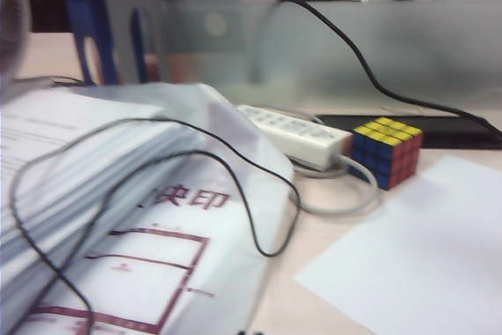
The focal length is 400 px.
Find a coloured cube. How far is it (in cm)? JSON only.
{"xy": [386, 145], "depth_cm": 42.9}
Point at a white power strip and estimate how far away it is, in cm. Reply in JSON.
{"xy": [310, 143], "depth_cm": 46.8}
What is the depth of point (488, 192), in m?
0.444
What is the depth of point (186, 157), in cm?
44.0
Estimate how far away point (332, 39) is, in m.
0.621
